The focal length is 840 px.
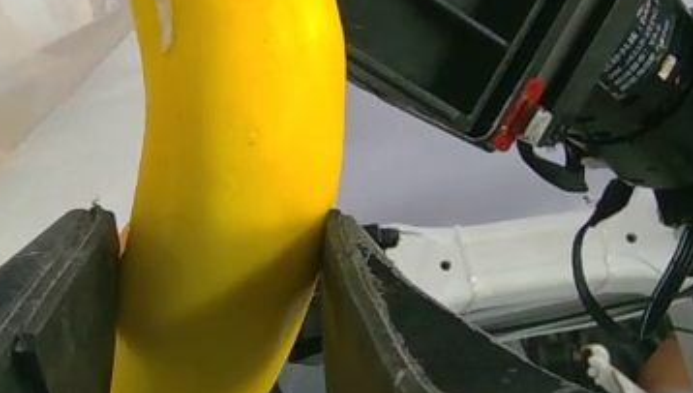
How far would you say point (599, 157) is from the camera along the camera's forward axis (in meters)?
0.302

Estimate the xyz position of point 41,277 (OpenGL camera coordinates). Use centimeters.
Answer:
(-3.9, -1.0, -10.3)

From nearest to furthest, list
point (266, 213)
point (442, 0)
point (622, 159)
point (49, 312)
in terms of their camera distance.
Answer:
1. point (49, 312)
2. point (266, 213)
3. point (442, 0)
4. point (622, 159)

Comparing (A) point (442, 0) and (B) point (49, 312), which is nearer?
(B) point (49, 312)

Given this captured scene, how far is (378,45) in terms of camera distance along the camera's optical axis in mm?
204

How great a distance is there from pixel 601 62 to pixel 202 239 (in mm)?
132

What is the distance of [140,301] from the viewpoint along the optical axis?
0.136 metres

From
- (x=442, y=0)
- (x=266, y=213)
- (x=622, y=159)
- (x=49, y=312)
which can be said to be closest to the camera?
(x=49, y=312)

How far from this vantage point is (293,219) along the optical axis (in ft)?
0.445

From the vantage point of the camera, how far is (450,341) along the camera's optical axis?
0.090 meters

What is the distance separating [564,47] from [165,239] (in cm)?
12.8

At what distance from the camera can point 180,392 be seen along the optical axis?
0.141 m

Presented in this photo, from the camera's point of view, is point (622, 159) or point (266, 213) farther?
point (622, 159)

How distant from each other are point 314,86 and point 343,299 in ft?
0.145

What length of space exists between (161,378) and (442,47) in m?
0.114

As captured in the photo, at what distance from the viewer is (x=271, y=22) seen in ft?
0.427

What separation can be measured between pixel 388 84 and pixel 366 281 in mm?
107

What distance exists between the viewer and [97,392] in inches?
4.74

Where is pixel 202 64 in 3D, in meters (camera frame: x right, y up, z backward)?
(-0.023, 0.021, -0.129)

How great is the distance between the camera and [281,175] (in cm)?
13.2

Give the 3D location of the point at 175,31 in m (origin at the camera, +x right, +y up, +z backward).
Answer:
(-0.028, 0.026, -0.131)
